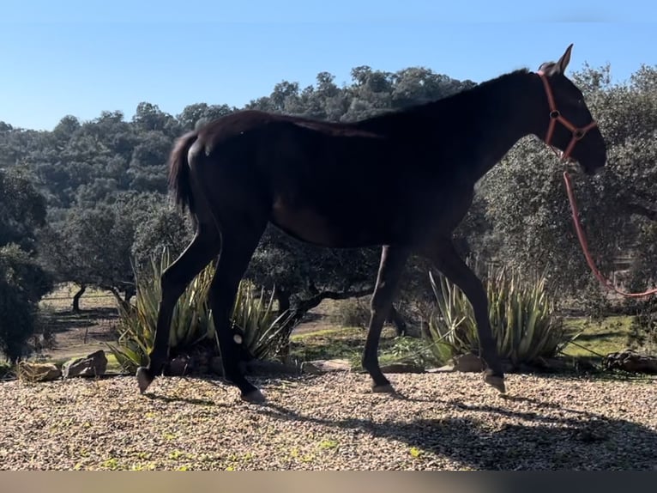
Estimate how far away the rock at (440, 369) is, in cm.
698.6
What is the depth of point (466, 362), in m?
6.805
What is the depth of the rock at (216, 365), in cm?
650.4
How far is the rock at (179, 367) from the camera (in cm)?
643.8
